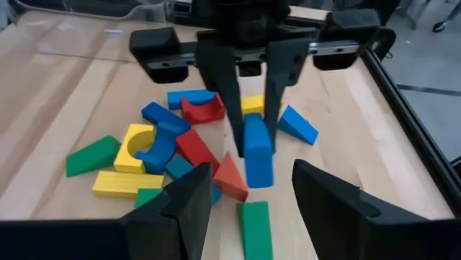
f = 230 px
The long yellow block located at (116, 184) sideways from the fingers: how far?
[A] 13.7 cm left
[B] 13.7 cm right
A
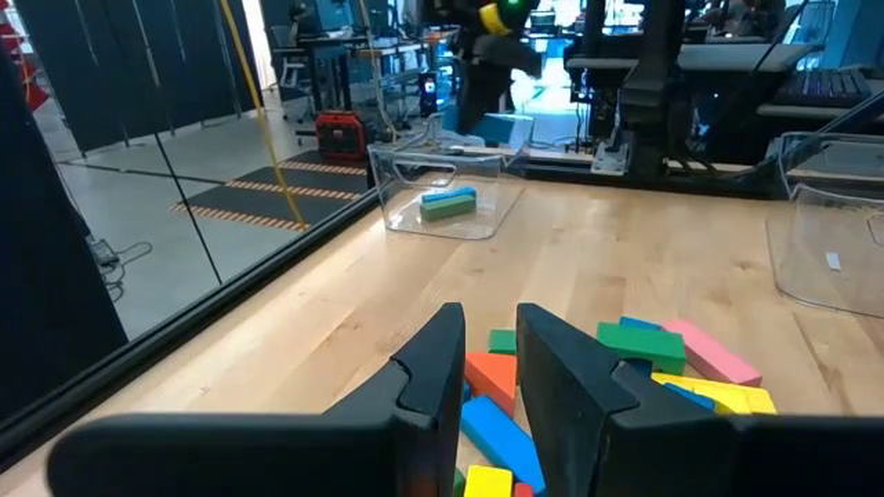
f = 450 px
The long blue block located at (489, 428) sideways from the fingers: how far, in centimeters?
1.6 cm right.
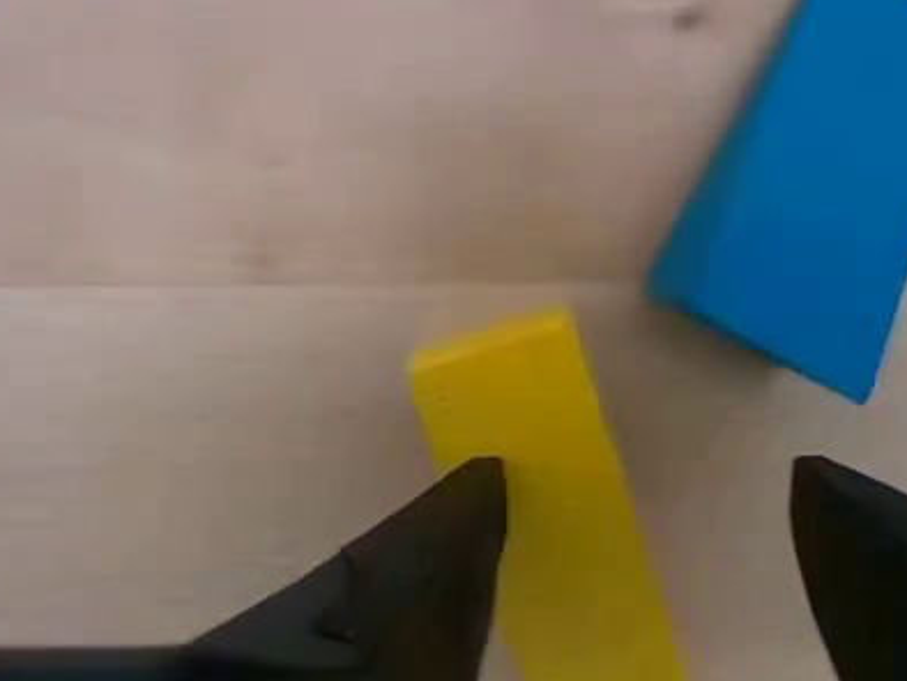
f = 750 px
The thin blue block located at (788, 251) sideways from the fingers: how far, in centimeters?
2.0 cm right.
